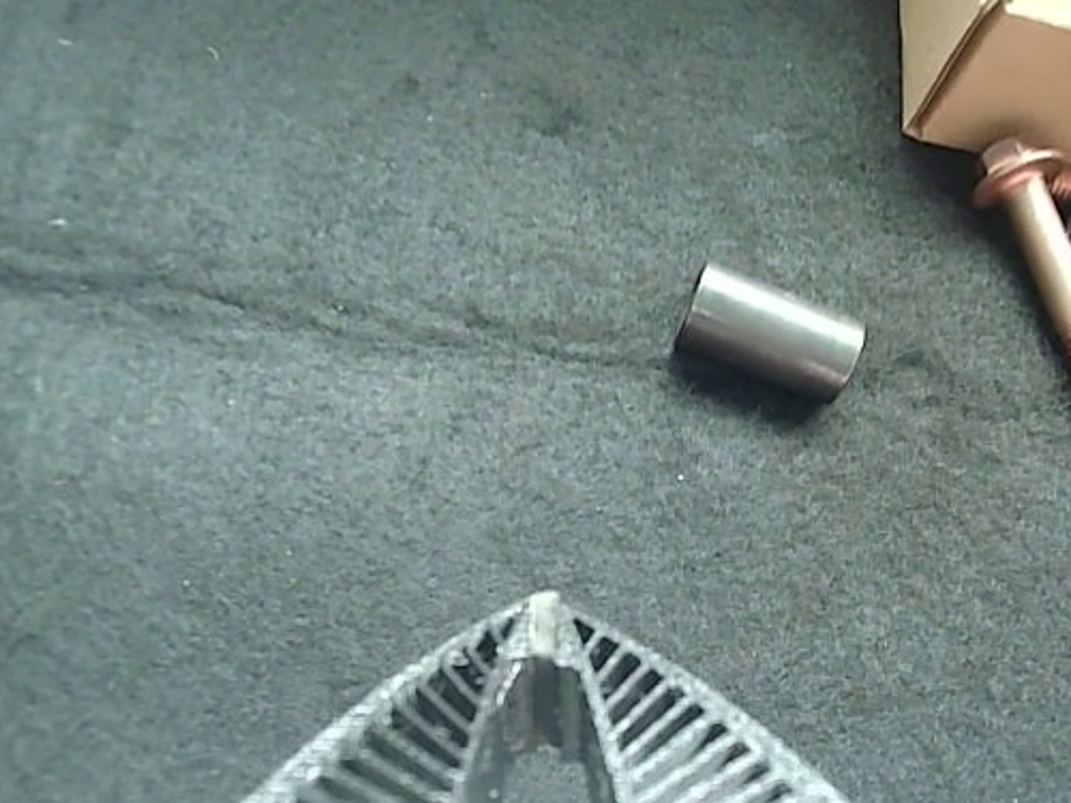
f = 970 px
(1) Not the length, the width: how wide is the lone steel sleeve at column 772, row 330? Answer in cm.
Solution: 1.7 centimetres
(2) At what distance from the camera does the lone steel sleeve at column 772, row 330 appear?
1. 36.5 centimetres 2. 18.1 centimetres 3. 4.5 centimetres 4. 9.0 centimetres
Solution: 2
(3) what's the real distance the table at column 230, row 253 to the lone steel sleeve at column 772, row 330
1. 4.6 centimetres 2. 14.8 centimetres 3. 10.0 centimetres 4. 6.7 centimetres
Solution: 3
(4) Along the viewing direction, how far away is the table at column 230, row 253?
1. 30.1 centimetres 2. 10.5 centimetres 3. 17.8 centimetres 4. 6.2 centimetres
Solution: 3
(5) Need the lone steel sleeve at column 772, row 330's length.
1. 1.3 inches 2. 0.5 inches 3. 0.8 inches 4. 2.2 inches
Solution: 1
